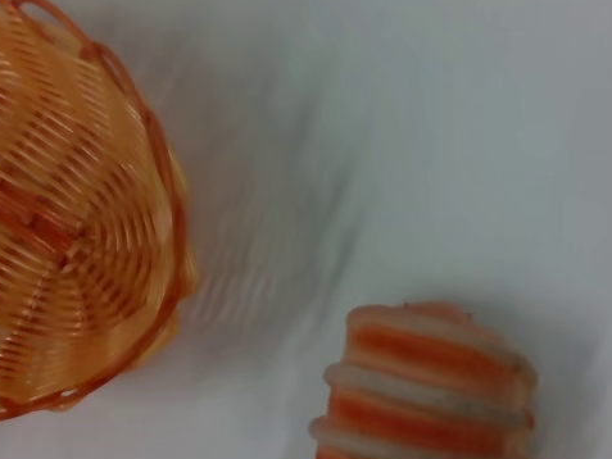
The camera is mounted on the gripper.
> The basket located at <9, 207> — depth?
0.290m
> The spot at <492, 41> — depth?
0.261m
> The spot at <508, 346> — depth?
0.217m
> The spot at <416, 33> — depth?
0.270m
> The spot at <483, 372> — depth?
0.209m
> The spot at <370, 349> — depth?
0.217m
